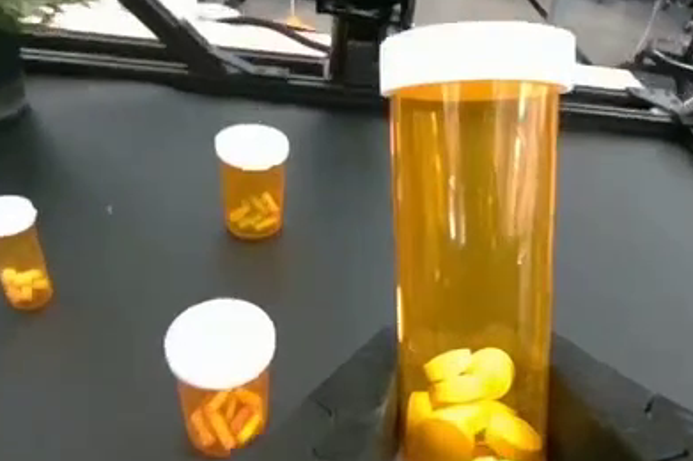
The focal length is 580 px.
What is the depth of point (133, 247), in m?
0.37
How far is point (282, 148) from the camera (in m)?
0.38
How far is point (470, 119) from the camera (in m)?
0.07
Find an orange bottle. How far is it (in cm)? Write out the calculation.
Location: (475, 261)
Endpoints: (396, 257), (553, 257)
Size in the image = 553 - 396 = 157 px
Actual size ≈ 2.3 cm
Distance = focal length · actual size / size in the image = 580 · 2.3 / 157 = 8.5 cm
